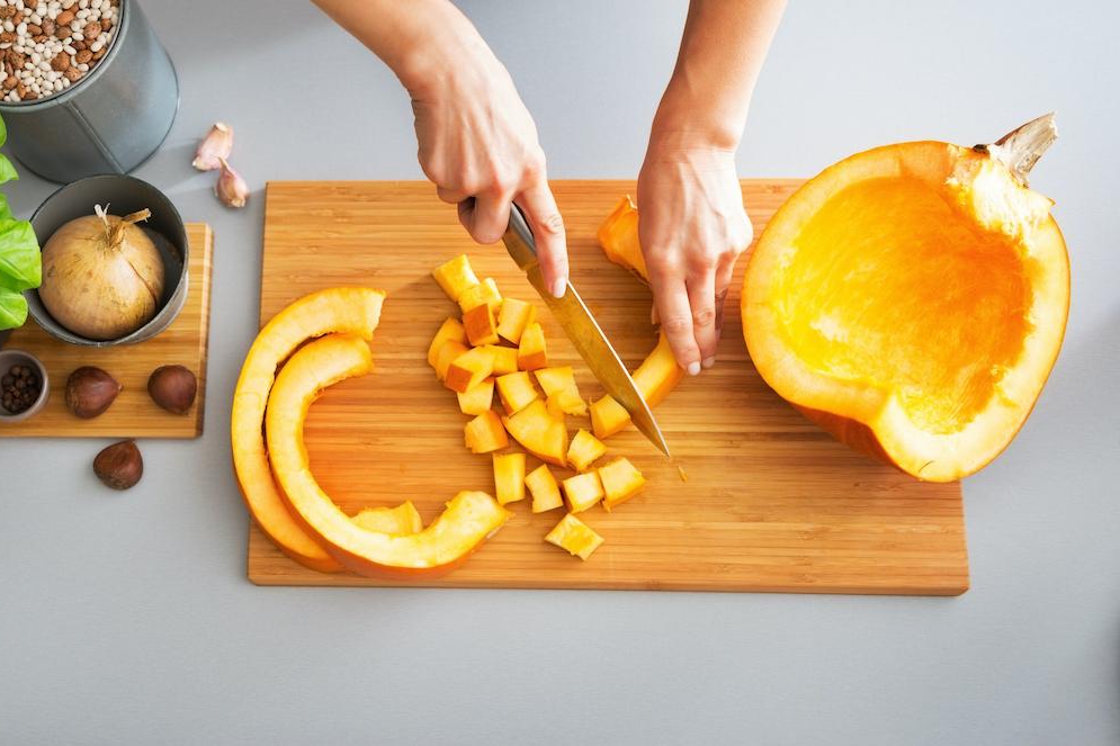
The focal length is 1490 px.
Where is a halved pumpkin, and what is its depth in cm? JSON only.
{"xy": [913, 300], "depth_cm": 97.4}
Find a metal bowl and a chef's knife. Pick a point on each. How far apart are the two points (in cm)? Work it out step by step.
Metal bowl: at (119, 205), depth ≈ 95.2 cm
Chef's knife: at (582, 332), depth ≈ 93.4 cm
Gap across the image ≈ 30.5 cm
Depth gap = 95.2 - 93.4 = 1.8 cm
Straight-line distance = sqrt(gap across the image^2 + depth gap^2) = sqrt(30.5^2 + 1.8^2) = 30.6 cm
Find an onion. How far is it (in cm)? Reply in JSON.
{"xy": [101, 275], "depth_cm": 90.2}
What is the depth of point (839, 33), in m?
1.043
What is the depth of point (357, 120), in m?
1.034
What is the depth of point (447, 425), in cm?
96.0
